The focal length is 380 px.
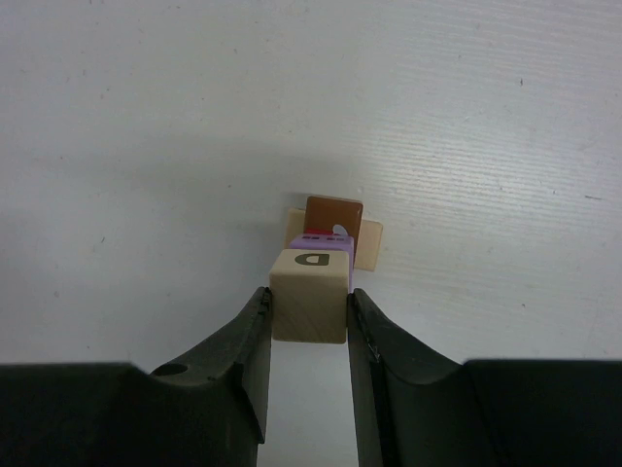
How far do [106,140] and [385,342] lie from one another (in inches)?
9.39

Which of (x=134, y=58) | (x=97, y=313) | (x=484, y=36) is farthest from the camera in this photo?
(x=97, y=313)

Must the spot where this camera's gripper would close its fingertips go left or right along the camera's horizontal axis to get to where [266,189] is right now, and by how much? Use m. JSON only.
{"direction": "left", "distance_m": 0.029}

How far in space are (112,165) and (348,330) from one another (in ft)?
0.659

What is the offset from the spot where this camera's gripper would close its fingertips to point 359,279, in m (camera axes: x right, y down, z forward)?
(0.030, 0.005, 0.098)

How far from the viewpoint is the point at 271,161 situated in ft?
0.792

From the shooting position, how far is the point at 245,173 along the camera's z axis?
244 millimetres

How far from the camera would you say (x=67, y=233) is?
0.862 ft

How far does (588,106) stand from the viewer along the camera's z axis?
21.8 centimetres

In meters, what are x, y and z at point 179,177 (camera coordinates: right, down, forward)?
(-0.089, -0.038, 0.249)

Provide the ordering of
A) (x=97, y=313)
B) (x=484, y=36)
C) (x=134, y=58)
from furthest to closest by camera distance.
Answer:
1. (x=97, y=313)
2. (x=134, y=58)
3. (x=484, y=36)

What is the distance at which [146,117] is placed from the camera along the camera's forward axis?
245 mm

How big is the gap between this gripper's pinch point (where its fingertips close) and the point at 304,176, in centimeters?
11.0

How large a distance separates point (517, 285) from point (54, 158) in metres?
0.314

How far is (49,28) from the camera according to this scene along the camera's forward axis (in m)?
0.242

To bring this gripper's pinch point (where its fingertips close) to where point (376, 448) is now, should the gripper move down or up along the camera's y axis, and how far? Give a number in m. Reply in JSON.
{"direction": "down", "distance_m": 0.023}

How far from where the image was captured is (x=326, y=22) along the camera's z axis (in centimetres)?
22.5

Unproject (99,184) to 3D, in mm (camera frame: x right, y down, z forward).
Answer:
(-145, -35, 255)

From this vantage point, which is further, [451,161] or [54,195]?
[54,195]

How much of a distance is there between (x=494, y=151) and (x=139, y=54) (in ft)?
0.746

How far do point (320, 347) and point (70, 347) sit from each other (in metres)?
0.183

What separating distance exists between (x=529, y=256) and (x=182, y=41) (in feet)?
0.828

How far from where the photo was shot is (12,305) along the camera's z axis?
0.904ft

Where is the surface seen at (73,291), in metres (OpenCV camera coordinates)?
(-0.172, 0.039, 0.269)

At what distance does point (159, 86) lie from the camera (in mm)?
241

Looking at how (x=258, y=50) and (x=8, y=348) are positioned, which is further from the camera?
(x=8, y=348)

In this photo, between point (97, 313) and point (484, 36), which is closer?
point (484, 36)
